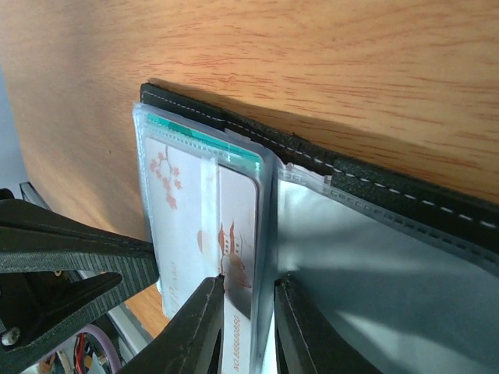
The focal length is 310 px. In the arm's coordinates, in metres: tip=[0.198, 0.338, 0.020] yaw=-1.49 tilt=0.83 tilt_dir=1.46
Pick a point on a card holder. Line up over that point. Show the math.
Card holder: pixel (392, 251)
Spot straight below the gripper: (249, 293)
Error right in the image ≈ 0.037 m
Error up in the image ≈ 0.026 m
Image right, in the arm's axes = (cos(yaw), sin(yaw)) = (cos(-1.49), sin(-1.49)) = (0.081, -0.997)
Image up, in the arm's axes = (-sin(yaw), cos(yaw)) = (0.997, 0.081)
Move = error right × image right + error up × image up = 0.037 × (0.081, -0.997) + 0.026 × (0.997, 0.081) = (0.029, -0.035) m
Goal = tip + move = (0.198, 0.338) + (0.029, -0.035) = (0.227, 0.303) m
Length of the move = √(0.029² + (-0.035)²) = 0.045 m
Lined up to begin with (within 0.02 m)? 0.045 ≥ 0.02, so no
